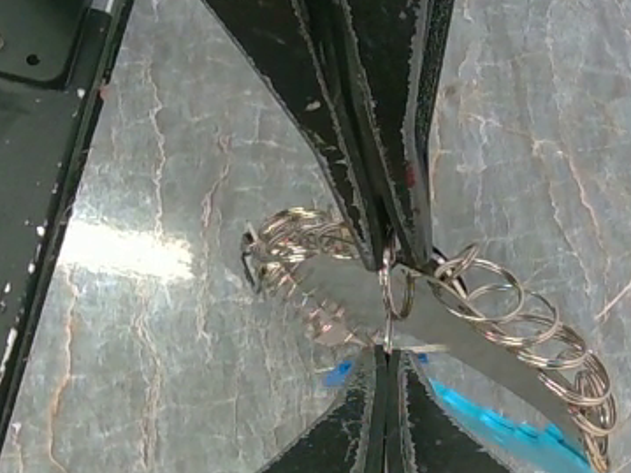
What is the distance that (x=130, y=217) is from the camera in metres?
0.360

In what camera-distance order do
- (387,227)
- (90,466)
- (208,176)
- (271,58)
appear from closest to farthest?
(271,58), (387,227), (90,466), (208,176)

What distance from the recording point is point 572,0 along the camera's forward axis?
43.6cm

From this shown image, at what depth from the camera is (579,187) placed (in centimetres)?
40.0

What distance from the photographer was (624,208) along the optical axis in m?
0.400

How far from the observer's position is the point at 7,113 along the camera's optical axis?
1.193 ft

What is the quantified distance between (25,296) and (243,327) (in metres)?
0.103

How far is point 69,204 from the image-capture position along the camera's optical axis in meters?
0.358

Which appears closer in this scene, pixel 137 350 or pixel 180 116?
pixel 137 350

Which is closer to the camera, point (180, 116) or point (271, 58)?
point (271, 58)

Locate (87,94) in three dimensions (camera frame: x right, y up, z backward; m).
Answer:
(-0.116, 0.073, -0.373)

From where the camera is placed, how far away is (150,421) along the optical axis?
1.096 feet

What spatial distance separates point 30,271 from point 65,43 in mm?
119

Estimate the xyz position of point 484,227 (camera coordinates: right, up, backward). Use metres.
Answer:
(0.096, 0.005, -0.384)

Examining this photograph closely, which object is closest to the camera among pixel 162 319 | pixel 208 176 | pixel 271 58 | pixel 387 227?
pixel 271 58

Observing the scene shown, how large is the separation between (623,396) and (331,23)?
32.8 cm

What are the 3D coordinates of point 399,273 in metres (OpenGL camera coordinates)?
(0.020, -0.009, -0.159)

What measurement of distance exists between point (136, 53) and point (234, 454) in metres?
0.216

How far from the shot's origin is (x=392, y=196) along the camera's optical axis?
14.4 cm

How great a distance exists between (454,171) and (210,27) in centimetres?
15.7

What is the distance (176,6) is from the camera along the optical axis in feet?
1.299

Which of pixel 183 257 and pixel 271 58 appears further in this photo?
pixel 183 257

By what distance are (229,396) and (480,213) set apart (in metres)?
0.170
